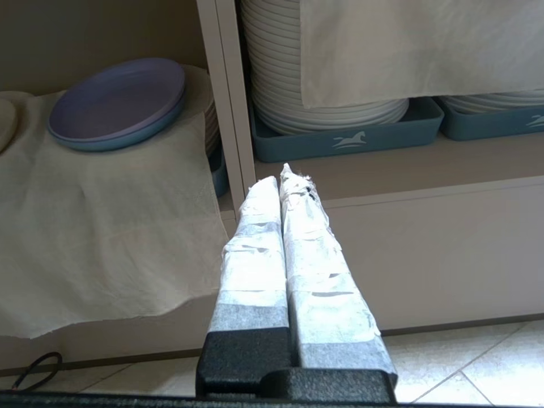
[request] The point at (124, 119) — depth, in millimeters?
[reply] approximately 454 millimeters
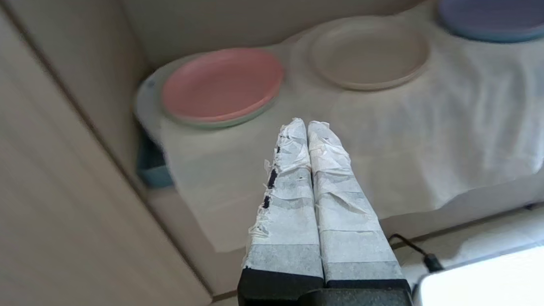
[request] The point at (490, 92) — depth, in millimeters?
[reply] approximately 495 millimeters
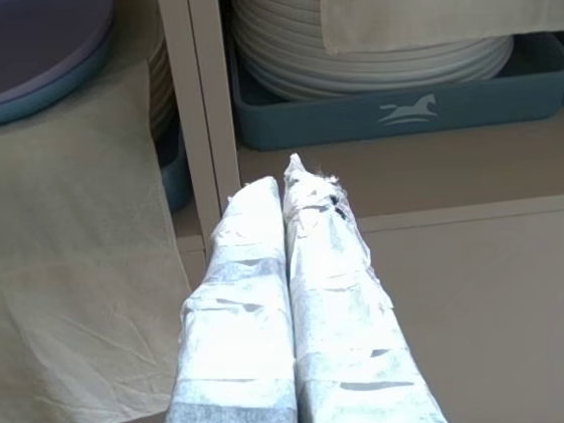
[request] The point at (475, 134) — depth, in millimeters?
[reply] approximately 507 millimeters
